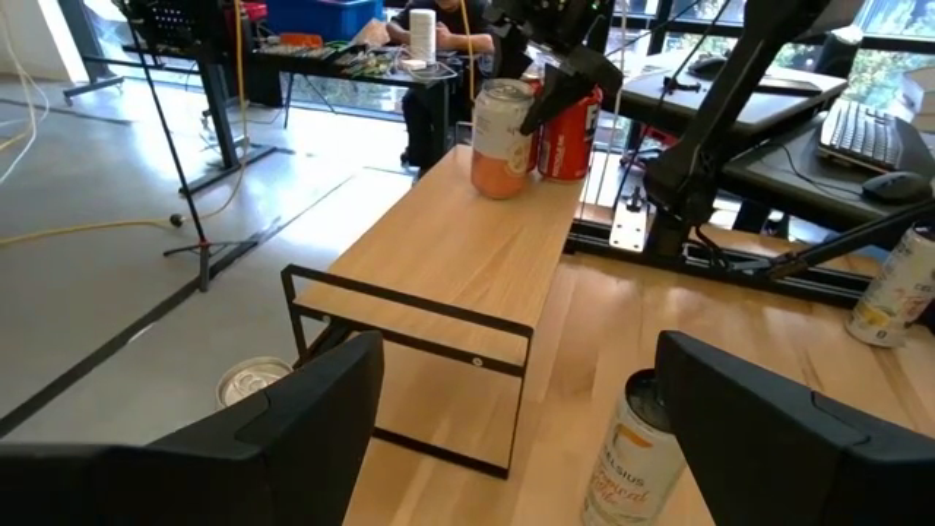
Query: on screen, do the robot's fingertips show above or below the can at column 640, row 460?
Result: Above.
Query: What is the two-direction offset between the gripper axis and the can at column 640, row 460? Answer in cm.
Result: Right: 10.1 cm and down: 17.0 cm.
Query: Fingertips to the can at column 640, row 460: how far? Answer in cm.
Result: Approximately 25.0 cm.
